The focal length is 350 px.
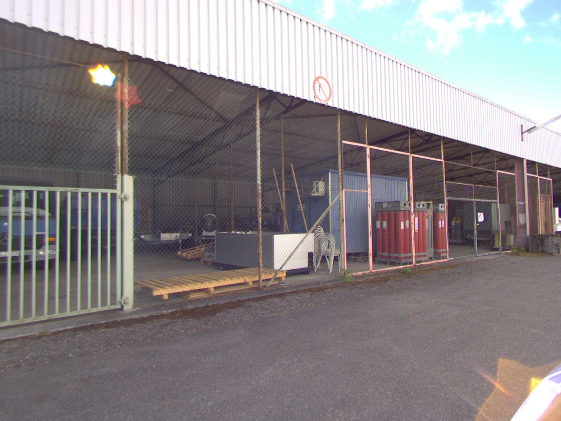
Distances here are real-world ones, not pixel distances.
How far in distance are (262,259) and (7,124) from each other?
1058 cm

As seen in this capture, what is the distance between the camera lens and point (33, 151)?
1500cm

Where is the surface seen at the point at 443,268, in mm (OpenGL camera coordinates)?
(4492, -1541, -9818)

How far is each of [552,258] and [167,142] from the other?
15260 mm

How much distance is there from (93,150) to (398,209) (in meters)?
12.8

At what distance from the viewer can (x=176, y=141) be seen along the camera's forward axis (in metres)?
15.1

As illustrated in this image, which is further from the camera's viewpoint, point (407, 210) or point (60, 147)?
point (60, 147)

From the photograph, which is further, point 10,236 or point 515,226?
point 515,226

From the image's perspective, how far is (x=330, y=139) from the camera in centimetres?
1622

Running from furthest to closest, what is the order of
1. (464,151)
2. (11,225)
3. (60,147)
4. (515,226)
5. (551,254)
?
1. (464,151)
2. (515,226)
3. (60,147)
4. (551,254)
5. (11,225)

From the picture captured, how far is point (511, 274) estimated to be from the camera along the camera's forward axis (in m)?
9.08

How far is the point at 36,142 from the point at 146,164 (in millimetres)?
5461

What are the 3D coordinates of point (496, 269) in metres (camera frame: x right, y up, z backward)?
(6.00, -1.57, -9.95)

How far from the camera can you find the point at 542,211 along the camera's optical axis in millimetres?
16290

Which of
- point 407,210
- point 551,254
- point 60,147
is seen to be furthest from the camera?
point 60,147

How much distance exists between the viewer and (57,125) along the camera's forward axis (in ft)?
39.1

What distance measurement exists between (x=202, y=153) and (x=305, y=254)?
311 inches

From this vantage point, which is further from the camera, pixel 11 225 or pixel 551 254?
pixel 551 254

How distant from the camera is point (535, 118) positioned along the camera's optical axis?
15924mm

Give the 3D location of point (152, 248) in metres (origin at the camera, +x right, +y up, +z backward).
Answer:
(-6.08, -1.74, -16.57)

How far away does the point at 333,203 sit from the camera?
8739 mm

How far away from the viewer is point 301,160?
2022 centimetres

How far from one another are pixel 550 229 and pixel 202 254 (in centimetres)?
1615
